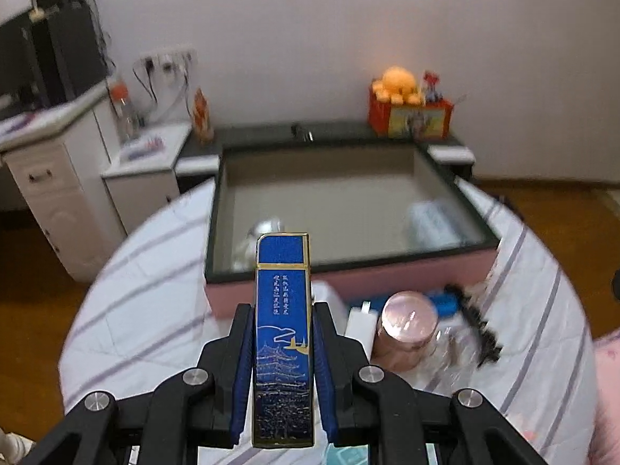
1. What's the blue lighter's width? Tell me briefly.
Somewhere near 2 cm.
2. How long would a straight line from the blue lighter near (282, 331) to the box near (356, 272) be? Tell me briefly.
Close to 17 cm.
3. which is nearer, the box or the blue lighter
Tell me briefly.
Going with the blue lighter.
